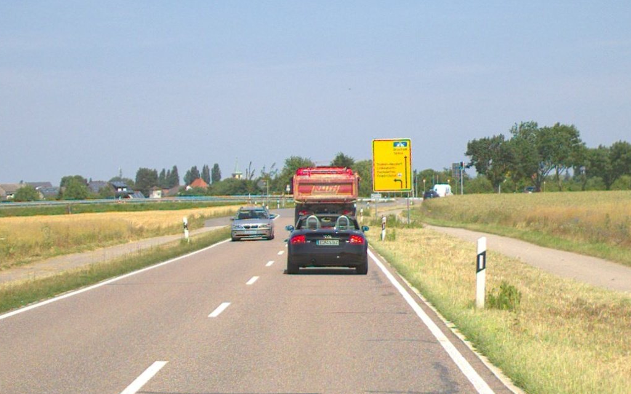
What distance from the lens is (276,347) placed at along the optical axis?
71.9 feet

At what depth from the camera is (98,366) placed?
63.4 ft

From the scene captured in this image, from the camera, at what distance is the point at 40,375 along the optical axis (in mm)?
18444

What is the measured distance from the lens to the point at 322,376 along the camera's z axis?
18.4 meters

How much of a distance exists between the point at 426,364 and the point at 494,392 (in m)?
2.40

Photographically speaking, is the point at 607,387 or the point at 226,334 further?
the point at 226,334

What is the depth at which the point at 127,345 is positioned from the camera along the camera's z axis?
22.1 metres

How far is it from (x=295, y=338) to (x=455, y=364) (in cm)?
401

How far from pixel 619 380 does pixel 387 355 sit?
4.19 meters

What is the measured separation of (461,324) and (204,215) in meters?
52.7

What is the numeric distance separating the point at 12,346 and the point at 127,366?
118 inches

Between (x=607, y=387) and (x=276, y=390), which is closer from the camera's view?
(x=607, y=387)

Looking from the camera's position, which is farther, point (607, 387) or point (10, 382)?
point (10, 382)

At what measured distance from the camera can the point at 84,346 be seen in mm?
22043

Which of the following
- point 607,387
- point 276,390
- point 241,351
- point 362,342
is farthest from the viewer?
point 362,342

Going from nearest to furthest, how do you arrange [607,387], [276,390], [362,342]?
[607,387]
[276,390]
[362,342]

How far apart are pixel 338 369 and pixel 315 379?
127cm

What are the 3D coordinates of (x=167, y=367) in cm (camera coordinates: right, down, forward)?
(-135, 155, 1926)

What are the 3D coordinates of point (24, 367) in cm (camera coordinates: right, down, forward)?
(-264, 154, 1924)

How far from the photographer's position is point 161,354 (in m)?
21.0

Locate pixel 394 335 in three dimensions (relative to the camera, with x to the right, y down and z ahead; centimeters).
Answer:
(91, 158, 2413)

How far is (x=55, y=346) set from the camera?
72.3 feet

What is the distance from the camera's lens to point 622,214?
79476 millimetres
